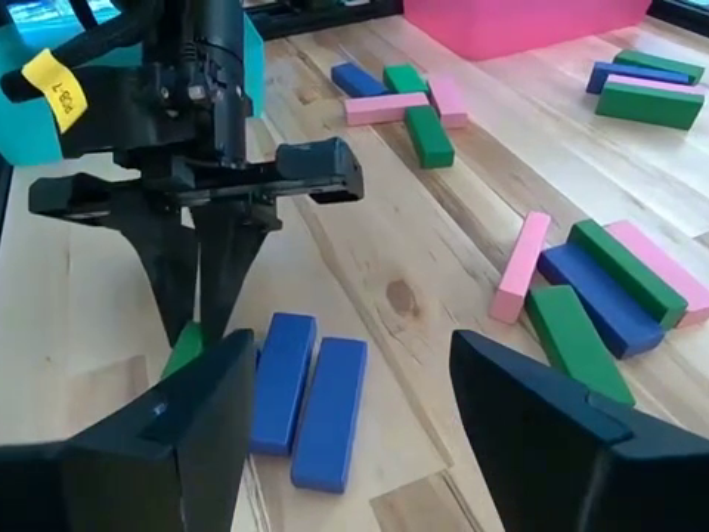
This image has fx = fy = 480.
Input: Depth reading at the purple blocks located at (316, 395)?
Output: 23.5 centimetres
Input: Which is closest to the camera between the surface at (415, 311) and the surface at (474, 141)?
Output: the surface at (415, 311)
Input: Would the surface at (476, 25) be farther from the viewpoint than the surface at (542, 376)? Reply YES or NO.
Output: YES
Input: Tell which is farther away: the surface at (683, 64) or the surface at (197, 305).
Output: the surface at (683, 64)
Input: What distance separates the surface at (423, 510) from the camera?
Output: 21.1 centimetres
